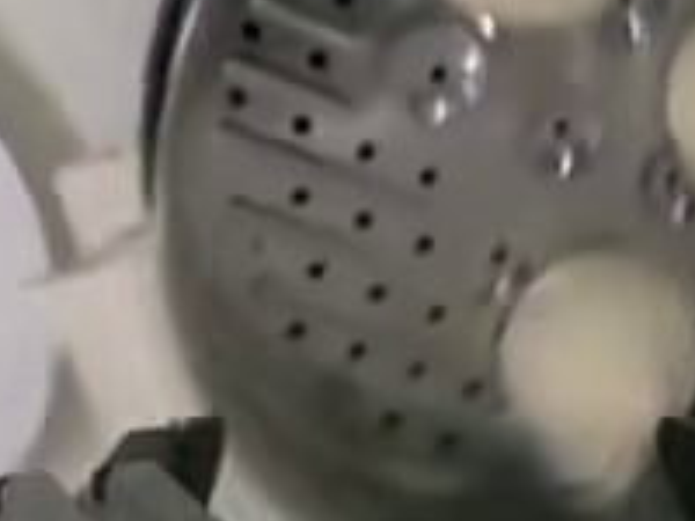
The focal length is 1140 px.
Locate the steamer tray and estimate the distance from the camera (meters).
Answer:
(345, 154), 0.396 meters

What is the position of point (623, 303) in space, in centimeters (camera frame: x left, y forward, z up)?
(-9.7, 39.7, -1.5)

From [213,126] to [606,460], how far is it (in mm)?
183

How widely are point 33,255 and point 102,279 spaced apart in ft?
0.584

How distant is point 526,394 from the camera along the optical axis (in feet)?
1.364

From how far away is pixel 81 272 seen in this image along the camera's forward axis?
34.5cm

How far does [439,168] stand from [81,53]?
0.190 metres

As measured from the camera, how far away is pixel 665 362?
393 mm

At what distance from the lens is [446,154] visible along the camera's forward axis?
0.404m

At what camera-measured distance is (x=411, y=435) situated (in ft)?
1.455

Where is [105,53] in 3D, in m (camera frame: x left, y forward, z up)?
(0.107, 0.506, 0.093)

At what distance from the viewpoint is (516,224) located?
16.51 inches

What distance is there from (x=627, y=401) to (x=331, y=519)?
111 millimetres

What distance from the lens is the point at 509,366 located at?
0.423m

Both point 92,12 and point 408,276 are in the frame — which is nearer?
point 408,276

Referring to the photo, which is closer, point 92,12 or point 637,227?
point 637,227

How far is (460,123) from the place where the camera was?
40.1 cm
